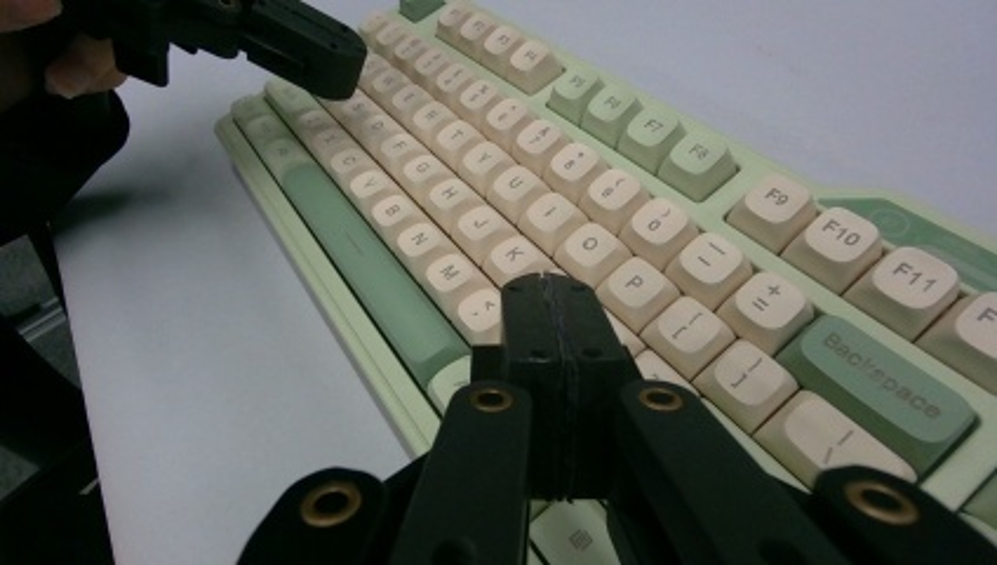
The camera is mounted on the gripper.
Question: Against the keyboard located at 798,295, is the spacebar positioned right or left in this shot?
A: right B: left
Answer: B

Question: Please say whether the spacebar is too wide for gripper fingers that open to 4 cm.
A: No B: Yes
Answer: A

